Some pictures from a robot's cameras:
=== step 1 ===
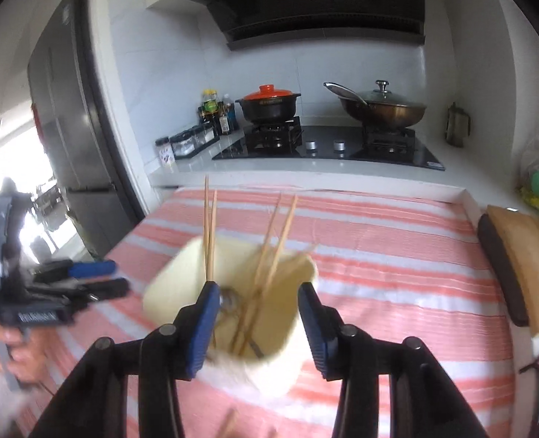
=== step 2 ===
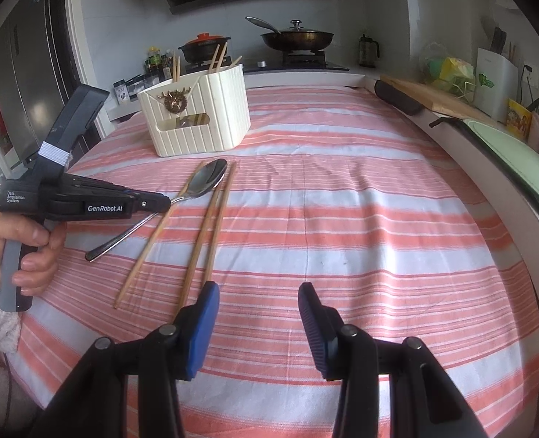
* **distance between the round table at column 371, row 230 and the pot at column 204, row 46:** 40.0 inches
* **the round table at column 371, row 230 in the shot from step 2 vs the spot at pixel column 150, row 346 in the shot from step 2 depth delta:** 5.2 inches
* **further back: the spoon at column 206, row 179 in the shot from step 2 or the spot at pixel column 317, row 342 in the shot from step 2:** The spoon at column 206, row 179 in the shot from step 2
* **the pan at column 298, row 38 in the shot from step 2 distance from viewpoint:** 26.7 inches
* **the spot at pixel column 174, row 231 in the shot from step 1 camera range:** 20.1 inches
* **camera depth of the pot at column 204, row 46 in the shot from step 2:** 29.3 inches
